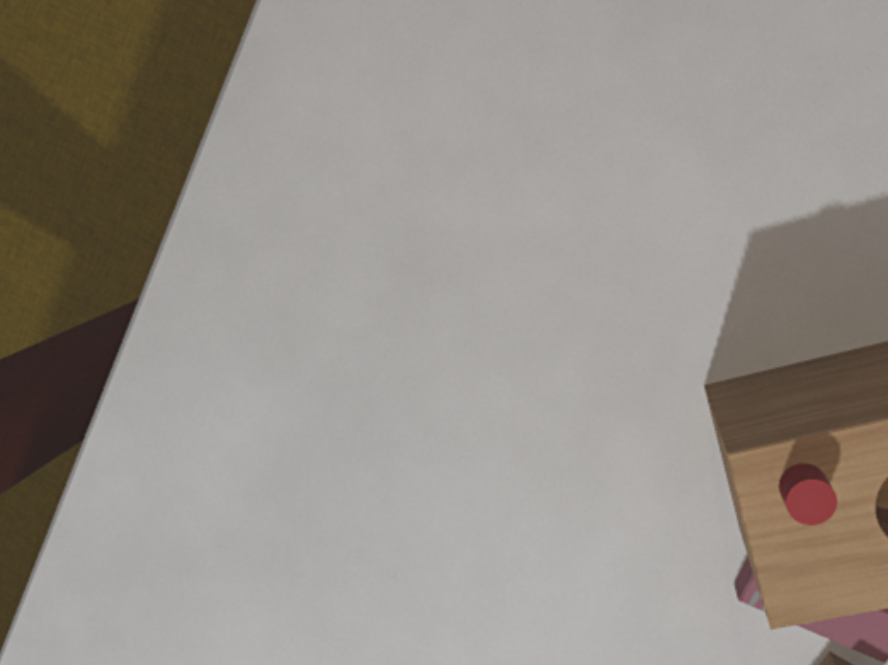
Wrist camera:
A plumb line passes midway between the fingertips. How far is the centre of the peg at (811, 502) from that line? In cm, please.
8
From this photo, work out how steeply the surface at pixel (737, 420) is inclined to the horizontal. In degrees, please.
90
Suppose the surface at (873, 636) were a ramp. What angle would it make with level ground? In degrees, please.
0
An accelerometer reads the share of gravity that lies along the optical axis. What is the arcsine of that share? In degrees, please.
76
